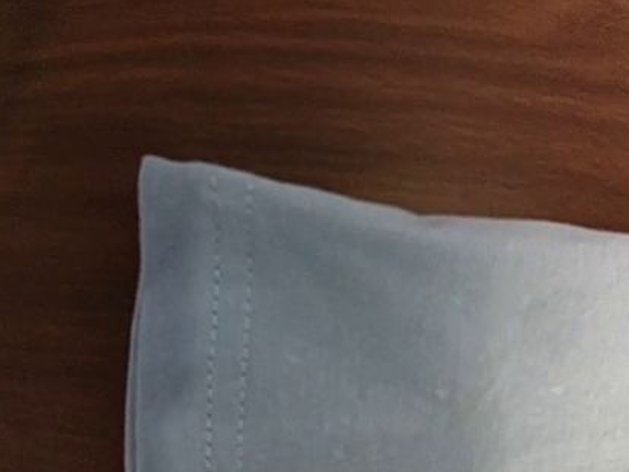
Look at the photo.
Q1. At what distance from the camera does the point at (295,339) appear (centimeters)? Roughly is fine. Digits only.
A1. 10

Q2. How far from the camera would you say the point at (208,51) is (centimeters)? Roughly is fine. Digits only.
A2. 11

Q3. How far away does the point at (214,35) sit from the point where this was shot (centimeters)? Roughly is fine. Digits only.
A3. 11

